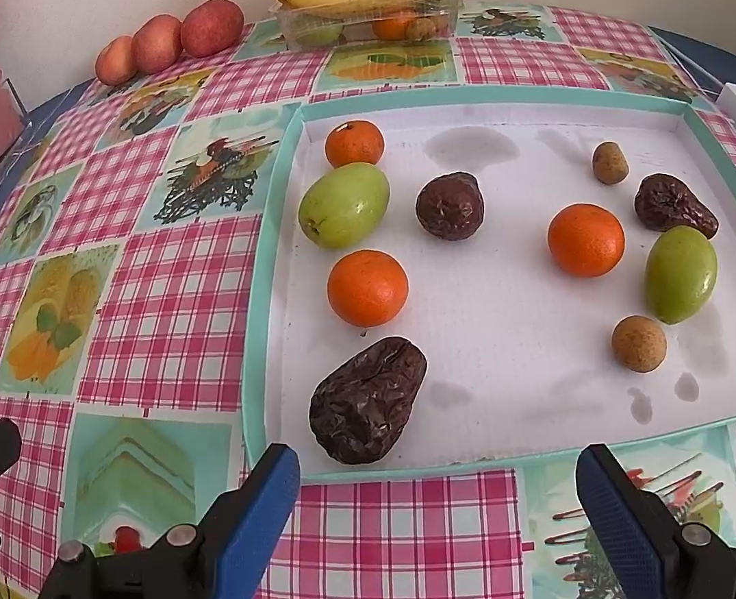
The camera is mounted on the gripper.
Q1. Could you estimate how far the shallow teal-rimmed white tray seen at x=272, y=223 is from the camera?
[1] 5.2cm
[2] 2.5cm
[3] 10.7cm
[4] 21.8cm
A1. 4

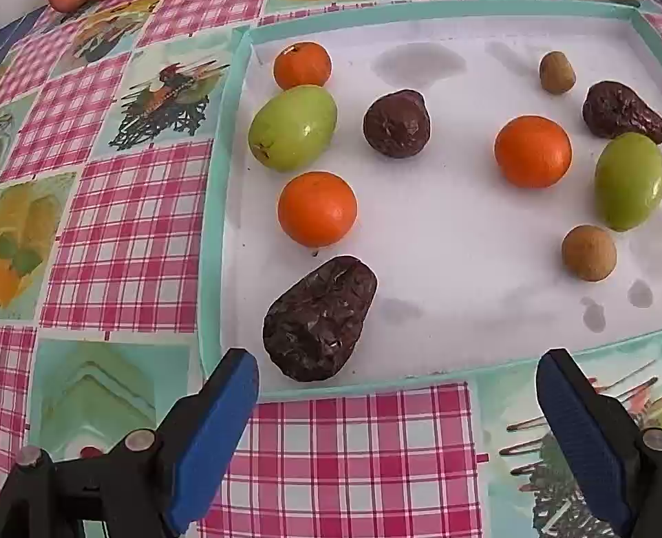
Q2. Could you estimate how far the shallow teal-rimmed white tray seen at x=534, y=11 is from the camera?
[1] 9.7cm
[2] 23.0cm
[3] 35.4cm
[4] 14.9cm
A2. 2

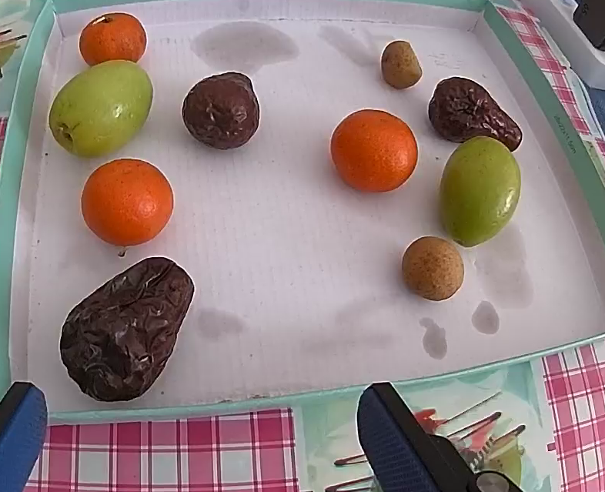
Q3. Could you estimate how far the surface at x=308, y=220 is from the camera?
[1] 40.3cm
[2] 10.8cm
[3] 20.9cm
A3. 3

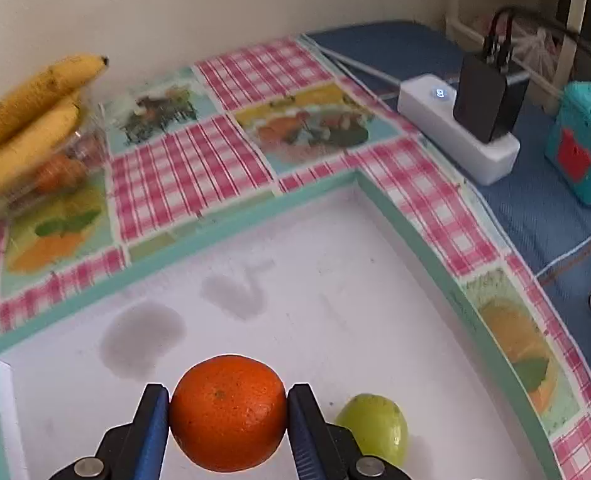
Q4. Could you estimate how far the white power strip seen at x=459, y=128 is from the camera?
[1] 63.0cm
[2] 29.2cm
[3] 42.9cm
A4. 2

